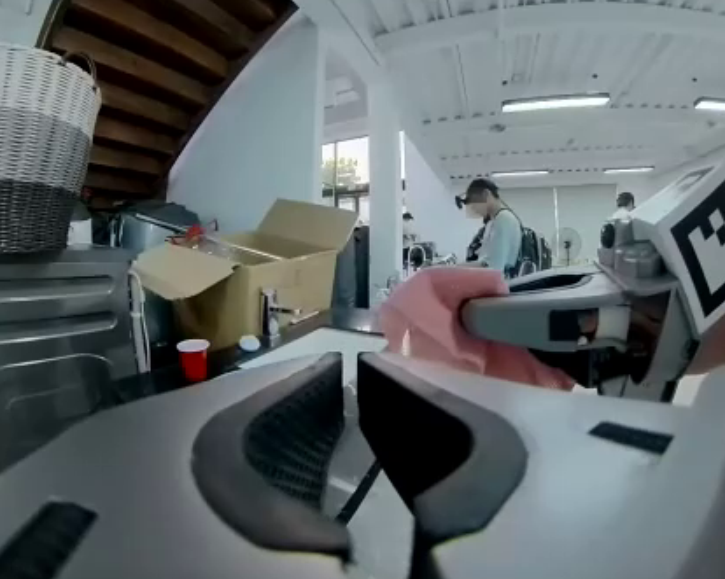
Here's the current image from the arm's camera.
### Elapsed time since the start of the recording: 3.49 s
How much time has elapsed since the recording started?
The elapsed time since the start of the recording is 3.49 s.

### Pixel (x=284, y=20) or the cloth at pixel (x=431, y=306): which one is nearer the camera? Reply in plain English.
That's the cloth at pixel (x=431, y=306).

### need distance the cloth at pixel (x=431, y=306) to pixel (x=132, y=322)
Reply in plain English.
Somewhere around 0.79 meters.

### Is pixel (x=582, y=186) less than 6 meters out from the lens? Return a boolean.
True

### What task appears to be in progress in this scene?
Handling a pink cloth with a gripper.

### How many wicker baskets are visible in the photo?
One wicker basket.

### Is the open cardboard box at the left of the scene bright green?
No, it is brown.

